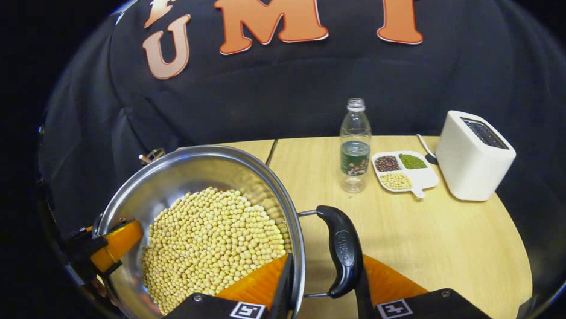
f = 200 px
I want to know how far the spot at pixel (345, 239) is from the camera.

12.3 centimeters

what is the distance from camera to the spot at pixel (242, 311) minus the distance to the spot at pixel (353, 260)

-4.7 centimeters

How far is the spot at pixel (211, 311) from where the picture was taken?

5.9 centimeters

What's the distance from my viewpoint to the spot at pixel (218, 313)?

5.9 centimeters

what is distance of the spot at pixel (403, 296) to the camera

6.1 centimeters

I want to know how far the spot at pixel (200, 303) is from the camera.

6.4 centimeters

